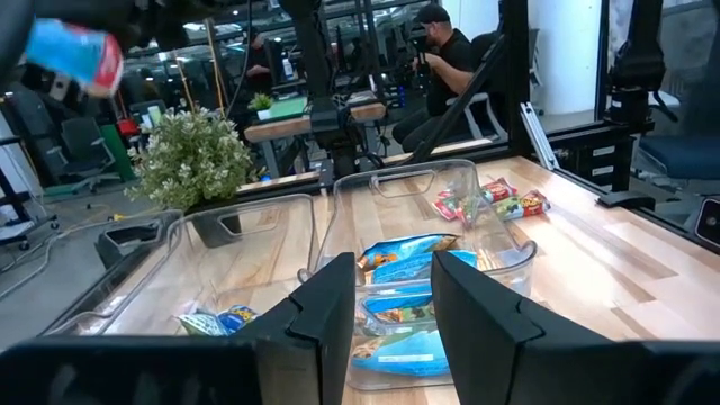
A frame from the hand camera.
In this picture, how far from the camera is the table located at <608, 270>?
0.37 meters
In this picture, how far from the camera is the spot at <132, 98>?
3.46 meters
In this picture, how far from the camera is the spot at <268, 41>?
3.09 meters
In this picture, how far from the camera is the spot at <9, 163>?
3.26 meters
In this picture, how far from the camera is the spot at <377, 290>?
0.36 meters
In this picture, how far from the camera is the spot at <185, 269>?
0.44 meters
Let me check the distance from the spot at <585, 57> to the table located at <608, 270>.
3.70 meters
